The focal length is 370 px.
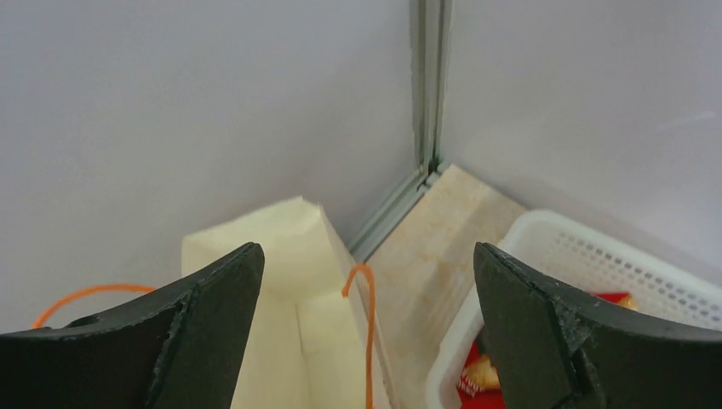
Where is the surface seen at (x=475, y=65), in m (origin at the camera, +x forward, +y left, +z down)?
(0.422, -0.125, -0.160)

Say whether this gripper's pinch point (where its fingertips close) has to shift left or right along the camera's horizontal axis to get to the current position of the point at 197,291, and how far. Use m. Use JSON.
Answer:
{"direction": "left", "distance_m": 0.044}

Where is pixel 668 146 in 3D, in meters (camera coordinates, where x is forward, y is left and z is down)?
(0.332, -0.276, -0.053)

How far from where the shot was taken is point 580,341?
7.4 cm

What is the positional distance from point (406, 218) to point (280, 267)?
24.8cm

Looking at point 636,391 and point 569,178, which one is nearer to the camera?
point 636,391

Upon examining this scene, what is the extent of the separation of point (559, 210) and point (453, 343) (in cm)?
25.6

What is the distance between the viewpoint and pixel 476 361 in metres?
0.40

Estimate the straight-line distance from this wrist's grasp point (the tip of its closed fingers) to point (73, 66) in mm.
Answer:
181

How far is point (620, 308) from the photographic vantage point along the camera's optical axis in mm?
86

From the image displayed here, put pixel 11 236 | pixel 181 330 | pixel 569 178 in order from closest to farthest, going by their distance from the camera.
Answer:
1. pixel 181 330
2. pixel 11 236
3. pixel 569 178

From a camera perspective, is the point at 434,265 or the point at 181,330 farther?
the point at 434,265

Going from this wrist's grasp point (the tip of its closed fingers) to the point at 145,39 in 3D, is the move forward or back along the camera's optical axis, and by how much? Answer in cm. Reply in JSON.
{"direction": "forward", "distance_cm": 5.8}

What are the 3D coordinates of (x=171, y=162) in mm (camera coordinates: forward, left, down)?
(266, 142, -31)

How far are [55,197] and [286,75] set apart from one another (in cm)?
18.0

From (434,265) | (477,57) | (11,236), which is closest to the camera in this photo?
(11,236)

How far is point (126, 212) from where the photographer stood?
26.1 centimetres

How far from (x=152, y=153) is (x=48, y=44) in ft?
0.28

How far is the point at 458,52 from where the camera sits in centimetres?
42.5

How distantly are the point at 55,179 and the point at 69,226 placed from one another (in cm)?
3.8

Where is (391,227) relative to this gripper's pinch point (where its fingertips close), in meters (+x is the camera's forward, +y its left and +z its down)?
(0.424, -0.038, 0.015)

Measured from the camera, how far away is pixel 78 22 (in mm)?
179

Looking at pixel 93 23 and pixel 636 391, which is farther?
pixel 93 23

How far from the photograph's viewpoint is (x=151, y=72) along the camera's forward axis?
219 mm

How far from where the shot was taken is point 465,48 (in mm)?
414

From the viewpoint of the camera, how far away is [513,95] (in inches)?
16.30

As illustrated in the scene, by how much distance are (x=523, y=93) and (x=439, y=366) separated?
1.000ft
